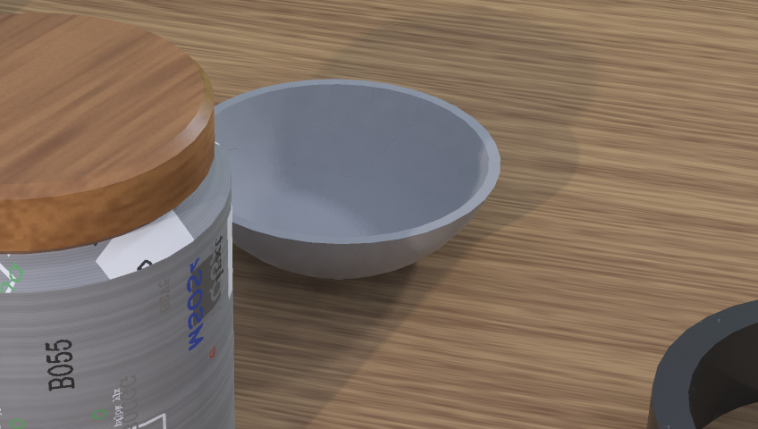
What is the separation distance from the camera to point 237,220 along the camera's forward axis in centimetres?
46.5

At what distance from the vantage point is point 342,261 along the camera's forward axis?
0.465 metres

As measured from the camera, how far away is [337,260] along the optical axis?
46.4 cm

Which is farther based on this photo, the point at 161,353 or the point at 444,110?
the point at 444,110

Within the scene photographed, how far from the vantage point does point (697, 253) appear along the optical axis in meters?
0.504

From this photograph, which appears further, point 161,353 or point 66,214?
point 161,353

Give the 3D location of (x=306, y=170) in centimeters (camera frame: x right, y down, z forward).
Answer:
(-2.0, -1.2, 52.3)

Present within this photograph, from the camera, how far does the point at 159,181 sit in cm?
35.4

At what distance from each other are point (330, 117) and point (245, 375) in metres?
0.099

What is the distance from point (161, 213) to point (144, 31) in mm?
52

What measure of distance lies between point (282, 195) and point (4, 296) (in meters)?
0.173

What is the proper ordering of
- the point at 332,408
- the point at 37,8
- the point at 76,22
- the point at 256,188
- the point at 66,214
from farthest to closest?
1. the point at 37,8
2. the point at 256,188
3. the point at 332,408
4. the point at 76,22
5. the point at 66,214

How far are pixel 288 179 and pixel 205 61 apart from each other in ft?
0.272

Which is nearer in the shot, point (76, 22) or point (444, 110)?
point (76, 22)

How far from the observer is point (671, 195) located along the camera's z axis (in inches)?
20.82

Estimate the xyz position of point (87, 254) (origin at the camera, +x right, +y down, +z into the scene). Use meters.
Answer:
(-0.054, 0.007, 0.352)

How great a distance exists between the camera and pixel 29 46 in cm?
38.7

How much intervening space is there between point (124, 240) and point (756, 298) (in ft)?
0.641

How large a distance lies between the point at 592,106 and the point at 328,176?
0.094 meters

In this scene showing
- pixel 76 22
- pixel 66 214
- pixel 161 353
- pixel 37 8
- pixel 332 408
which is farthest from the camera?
pixel 37 8

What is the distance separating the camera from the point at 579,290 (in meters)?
0.488

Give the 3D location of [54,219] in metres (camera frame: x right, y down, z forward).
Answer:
(-0.058, 0.001, 0.345)

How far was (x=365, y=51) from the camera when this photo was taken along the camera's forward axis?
1.957 feet
